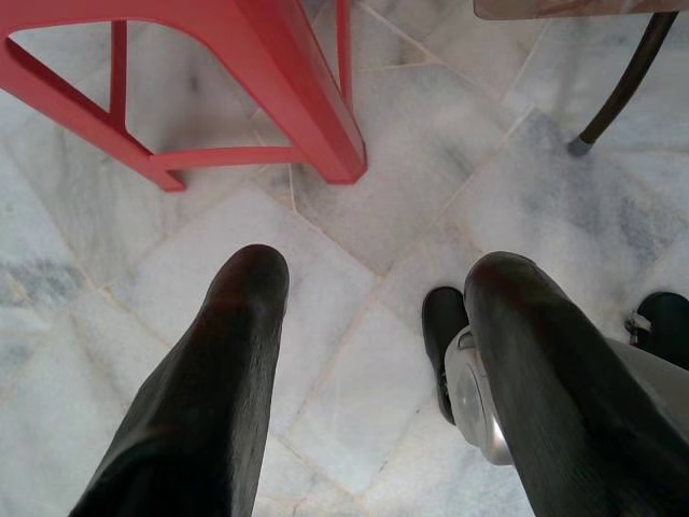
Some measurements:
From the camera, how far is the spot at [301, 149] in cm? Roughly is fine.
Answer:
Roughly 51 cm
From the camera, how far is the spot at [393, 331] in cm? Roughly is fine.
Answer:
Roughly 65 cm
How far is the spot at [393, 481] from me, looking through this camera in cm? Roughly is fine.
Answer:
Roughly 64 cm
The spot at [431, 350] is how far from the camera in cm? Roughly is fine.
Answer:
Roughly 62 cm
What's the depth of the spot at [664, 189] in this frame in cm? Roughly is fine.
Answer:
Roughly 62 cm
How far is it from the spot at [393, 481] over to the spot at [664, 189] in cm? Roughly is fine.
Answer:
Roughly 58 cm
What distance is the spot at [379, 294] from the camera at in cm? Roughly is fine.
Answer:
Roughly 66 cm
